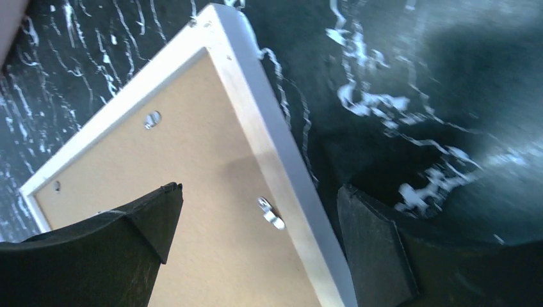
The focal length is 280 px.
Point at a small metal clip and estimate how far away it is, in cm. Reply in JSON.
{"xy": [270, 217], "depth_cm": 17.3}
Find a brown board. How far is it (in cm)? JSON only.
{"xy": [234, 267], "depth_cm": 20.5}
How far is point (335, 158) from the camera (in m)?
0.149
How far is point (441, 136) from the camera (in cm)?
12.1
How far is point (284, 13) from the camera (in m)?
0.141
